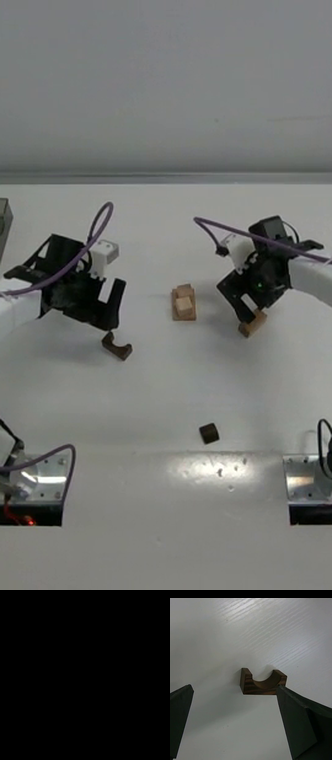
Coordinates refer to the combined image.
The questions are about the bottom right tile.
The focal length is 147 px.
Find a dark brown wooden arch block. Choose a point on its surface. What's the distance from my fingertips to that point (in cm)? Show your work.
Where the fingertips would meet: at (233, 688), depth ≈ 14.9 cm
Dark brown wooden arch block: at (263, 683), depth ≈ 21.9 cm
Ahead = object depth - fingertip depth = 21.9 - 14.9 = 7.0 cm
Right of the fingertips ≈ 4.1 cm
Down from the fingertips ≈ 0.1 cm
Total distance = √(ahead² + right² + down²) = √(7.0² + 4.1² + 0.1²) = 8.1 cm
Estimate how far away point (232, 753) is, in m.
0.260
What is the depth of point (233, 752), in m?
0.260
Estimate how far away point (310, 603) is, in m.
0.205
